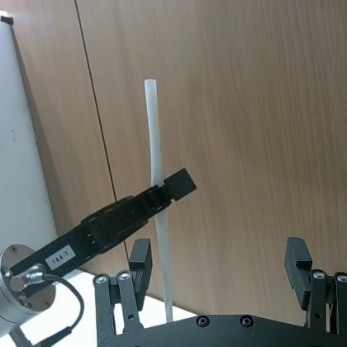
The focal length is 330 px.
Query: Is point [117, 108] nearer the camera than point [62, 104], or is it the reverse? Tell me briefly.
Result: Point [117, 108].
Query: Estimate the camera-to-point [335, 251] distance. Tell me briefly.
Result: That's 32.1 centimeters.
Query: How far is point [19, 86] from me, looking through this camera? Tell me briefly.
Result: It's roughly 82.6 centimeters from the lens.
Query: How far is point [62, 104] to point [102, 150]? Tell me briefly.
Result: approx 16.1 centimeters
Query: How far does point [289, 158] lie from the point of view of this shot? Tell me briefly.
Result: Somewhere near 34.0 centimeters.
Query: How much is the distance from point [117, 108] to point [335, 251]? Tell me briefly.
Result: Roughly 39.9 centimeters in a straight line.
